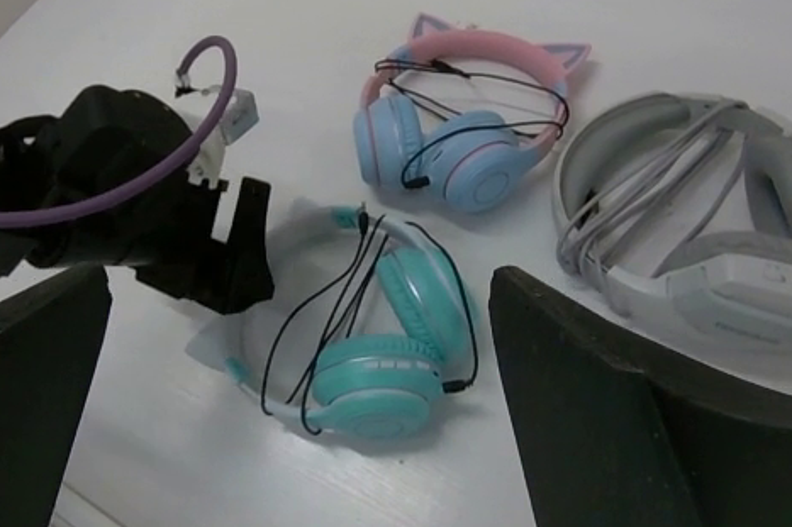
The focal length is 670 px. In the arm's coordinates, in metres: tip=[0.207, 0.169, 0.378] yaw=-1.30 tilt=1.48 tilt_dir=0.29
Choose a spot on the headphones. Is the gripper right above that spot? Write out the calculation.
Headphones: at (765, 290)
Where the gripper would land: (449, 523)
Error right in the image ≈ 0.205 m
Error up in the image ≈ 0.106 m
Image right, in the arm's axes = (cos(yaw), sin(yaw)) = (cos(-1.30), sin(-1.30)) = (0.267, -0.964)
Image up, in the arm's axes = (-sin(yaw), cos(yaw)) = (0.964, 0.267)
Move = error right × image right + error up × image up = 0.205 × (0.267, -0.964) + 0.106 × (0.964, 0.267) = (0.157, -0.169) m
Target = tip + move = (0.207, 0.169) + (0.157, -0.169) = (0.364, 0.000) m
Length of the move = √(0.157² + (-0.169)²) = 0.231 m
Lined up (within 0.02 m)? 0.231 ≥ 0.02, so no
